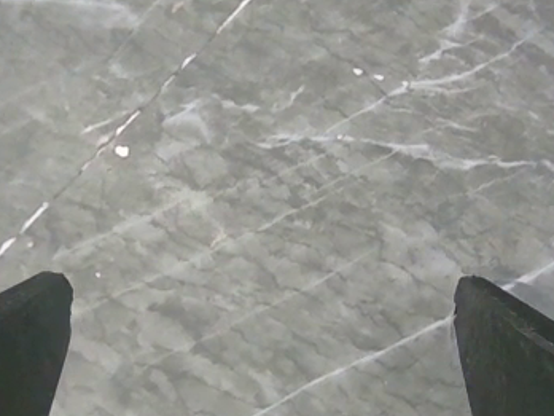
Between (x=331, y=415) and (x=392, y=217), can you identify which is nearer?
(x=331, y=415)

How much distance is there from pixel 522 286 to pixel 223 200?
0.466 feet

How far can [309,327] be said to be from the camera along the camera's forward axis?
1.016ft

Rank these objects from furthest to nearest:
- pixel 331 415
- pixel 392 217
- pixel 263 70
1. pixel 263 70
2. pixel 392 217
3. pixel 331 415

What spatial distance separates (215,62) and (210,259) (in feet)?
0.33

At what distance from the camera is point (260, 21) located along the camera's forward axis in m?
0.35

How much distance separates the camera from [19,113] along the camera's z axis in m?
0.35

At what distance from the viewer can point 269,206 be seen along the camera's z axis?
0.33m

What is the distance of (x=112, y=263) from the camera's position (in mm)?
323

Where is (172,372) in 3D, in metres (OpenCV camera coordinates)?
(-0.046, 0.073, 0.308)

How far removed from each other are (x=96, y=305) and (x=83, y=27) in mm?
144

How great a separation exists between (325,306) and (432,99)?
0.11 metres

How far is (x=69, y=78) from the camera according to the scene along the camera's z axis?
0.35 m

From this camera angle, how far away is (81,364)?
31.1cm

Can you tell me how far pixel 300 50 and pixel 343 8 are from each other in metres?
0.03

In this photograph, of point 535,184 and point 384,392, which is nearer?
point 384,392

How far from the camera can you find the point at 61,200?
333 mm

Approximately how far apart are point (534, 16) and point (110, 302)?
0.25m

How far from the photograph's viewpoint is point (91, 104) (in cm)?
34.5

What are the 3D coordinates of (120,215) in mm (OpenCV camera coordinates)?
(-74, 4, 329)

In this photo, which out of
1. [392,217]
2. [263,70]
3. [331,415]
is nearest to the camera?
[331,415]

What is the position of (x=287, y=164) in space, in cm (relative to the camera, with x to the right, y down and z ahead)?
(0.5, -2.0, 33.1)

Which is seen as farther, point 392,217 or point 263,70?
point 263,70
